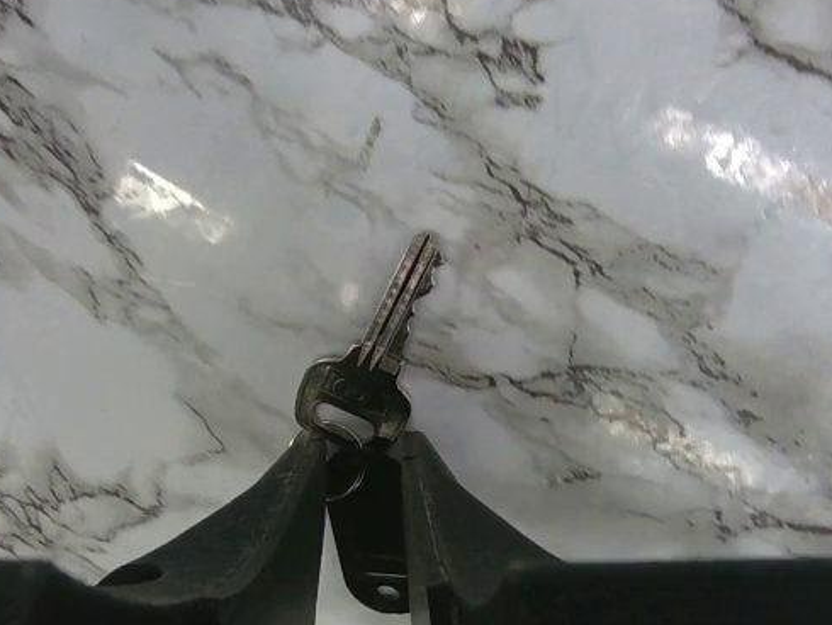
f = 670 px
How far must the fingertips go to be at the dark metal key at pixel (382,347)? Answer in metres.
0.023 m
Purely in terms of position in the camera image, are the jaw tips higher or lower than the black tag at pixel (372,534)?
higher
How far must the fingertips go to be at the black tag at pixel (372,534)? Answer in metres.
0.023 m
